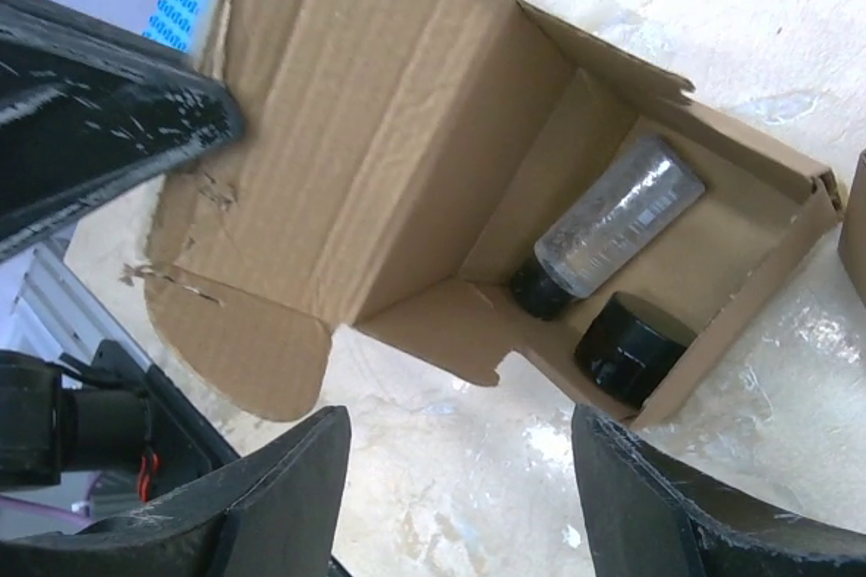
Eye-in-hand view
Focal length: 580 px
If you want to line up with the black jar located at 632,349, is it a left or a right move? Right
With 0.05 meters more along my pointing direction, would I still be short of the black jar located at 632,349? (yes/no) Yes
